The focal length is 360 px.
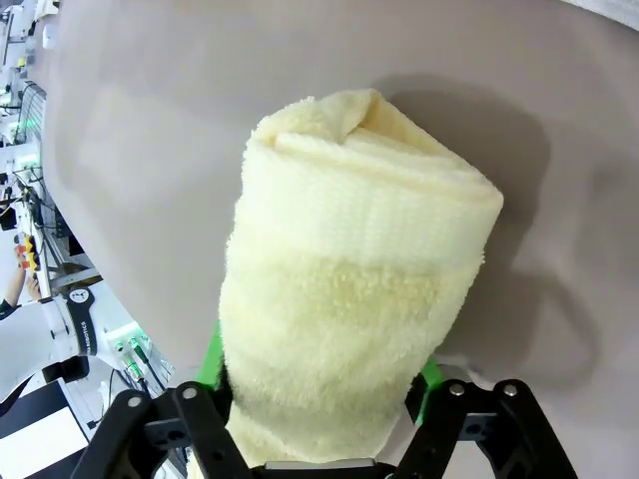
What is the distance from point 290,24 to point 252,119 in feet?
0.179

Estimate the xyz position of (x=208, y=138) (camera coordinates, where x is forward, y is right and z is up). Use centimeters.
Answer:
(20.8, -6.9, 6.6)

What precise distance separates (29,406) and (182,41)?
104.2cm

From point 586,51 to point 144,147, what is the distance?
28.9 centimetres

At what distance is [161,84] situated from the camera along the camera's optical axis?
0.764 feet

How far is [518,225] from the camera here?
116 mm

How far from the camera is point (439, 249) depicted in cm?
9.3

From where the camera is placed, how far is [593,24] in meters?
0.082

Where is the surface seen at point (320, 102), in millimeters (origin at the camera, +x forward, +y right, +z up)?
(103, 0, 43)

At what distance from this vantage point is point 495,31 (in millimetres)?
105

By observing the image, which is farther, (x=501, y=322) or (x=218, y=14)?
(x=218, y=14)

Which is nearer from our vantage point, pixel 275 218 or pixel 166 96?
pixel 275 218

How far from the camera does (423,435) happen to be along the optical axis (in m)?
0.082

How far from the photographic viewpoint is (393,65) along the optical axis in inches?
5.21

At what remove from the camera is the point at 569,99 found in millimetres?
96

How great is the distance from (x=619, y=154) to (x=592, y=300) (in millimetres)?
52

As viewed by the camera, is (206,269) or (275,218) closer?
(275,218)

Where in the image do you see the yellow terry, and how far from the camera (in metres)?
[349,300], 0.093 metres
